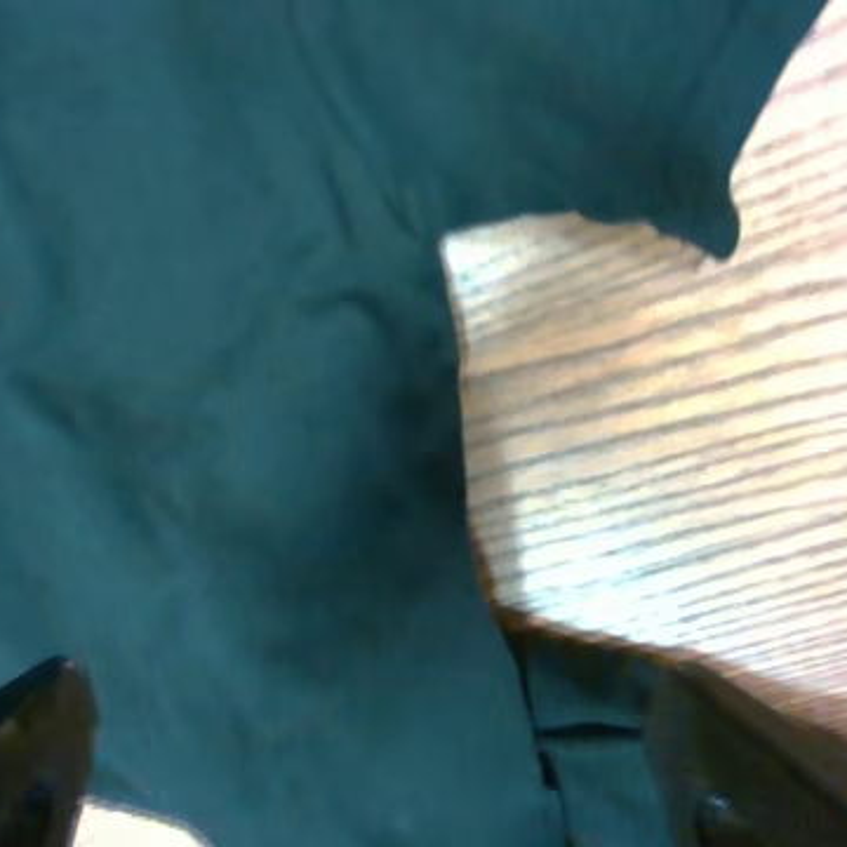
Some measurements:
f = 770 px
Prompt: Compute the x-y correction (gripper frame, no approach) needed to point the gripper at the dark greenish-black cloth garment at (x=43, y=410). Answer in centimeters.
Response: 9.8 cm left and 2.1 cm down

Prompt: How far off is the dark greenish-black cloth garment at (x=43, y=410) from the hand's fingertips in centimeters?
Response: around 16.9 cm

